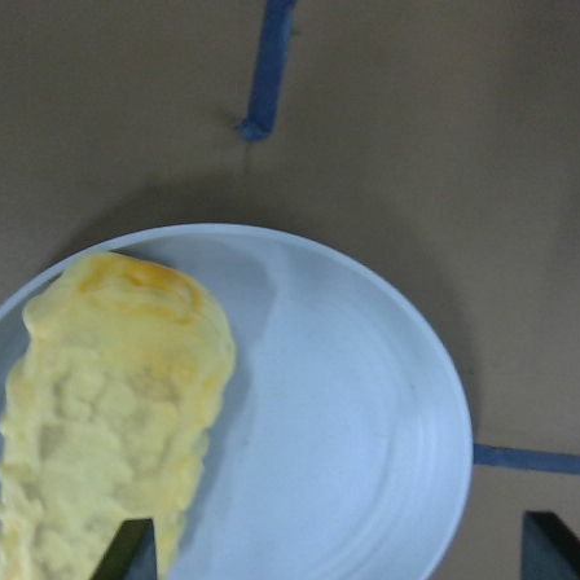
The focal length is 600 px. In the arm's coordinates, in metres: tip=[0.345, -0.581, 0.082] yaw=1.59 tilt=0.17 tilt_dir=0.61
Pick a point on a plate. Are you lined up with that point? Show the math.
Plate: pixel (326, 512)
Where the gripper would land: (298, 400)
Error right in the picture ≈ 0.012 m
Error up in the picture ≈ -0.053 m
Picture right, in the arm's axes = (cos(yaw), sin(yaw)) = (cos(1.59), sin(1.59)) = (-0.019, 1.000)
Picture up, in the arm's axes = (-sin(yaw), cos(yaw)) = (-1.000, -0.019)
Move = error right · picture right + error up · picture up = 0.012 · (-0.019, 1.000) + (-0.053) · (-1.000, -0.019) = (0.053, 0.013) m
Goal = tip + move = (0.345, -0.581) + (0.053, 0.013) = (0.398, -0.568) m
Distance to move = √(0.053² + 0.013²) = 0.055 m
Lined up (within 0.02 m)? 0.055 ≥ 0.02, so no
